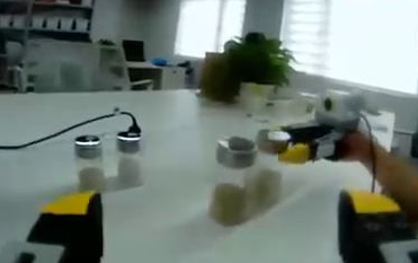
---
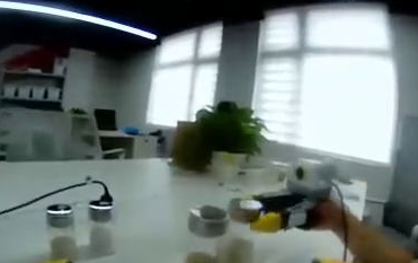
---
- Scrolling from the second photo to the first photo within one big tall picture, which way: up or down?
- down
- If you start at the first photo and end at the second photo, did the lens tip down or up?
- up
